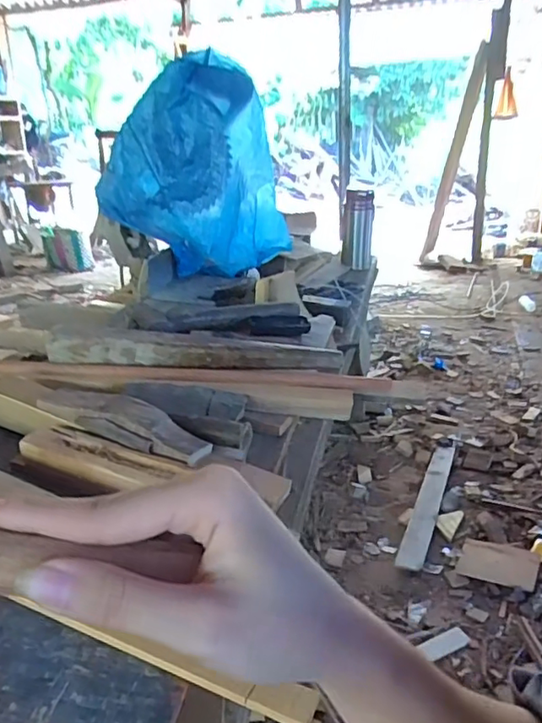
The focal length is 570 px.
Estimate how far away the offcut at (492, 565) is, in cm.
148.8
